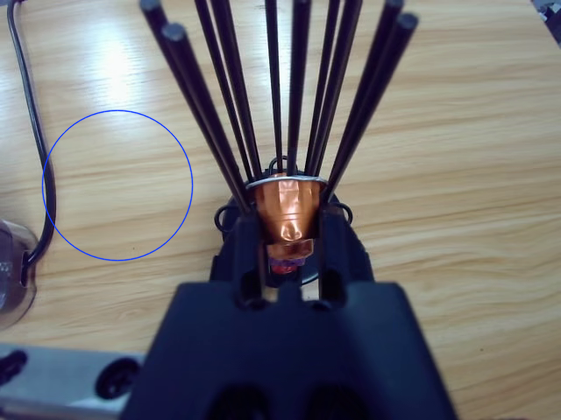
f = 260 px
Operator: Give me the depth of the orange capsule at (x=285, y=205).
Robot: approx. 4.1 in
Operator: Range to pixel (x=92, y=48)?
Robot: approx. 11.5 in
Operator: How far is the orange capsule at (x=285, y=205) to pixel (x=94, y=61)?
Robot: approx. 13.0 in
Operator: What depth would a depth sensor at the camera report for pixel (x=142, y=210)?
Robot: approx. 9.5 in
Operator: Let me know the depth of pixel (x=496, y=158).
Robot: approx. 10.5 in
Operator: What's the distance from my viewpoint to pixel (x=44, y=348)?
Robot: approx. 8.1 in
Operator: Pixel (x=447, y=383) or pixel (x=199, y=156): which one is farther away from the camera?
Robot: pixel (x=199, y=156)
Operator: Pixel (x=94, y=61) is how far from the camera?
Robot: approx. 11.2 in
